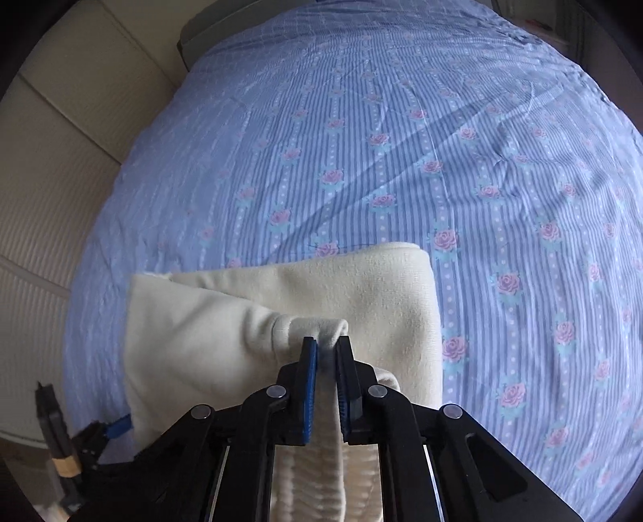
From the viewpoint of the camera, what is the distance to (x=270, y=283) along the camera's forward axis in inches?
6.91

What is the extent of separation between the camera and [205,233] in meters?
0.26

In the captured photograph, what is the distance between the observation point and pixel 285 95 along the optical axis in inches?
12.89

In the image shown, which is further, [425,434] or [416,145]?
[416,145]

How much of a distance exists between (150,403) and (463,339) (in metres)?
0.27

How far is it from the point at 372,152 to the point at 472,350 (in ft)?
0.66

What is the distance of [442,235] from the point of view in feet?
0.57

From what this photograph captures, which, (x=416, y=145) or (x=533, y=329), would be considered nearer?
(x=533, y=329)

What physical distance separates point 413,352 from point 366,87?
340 millimetres

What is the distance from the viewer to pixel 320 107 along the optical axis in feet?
0.92

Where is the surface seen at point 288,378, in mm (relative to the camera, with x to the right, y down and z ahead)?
(-14, 40, 90)

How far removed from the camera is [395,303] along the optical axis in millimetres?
146

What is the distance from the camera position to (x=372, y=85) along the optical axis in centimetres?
27.0

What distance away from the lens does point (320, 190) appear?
22.9 centimetres

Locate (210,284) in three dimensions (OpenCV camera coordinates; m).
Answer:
(-0.095, 0.008, 0.191)

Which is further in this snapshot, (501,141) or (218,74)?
(218,74)

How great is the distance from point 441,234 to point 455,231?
0.042 ft
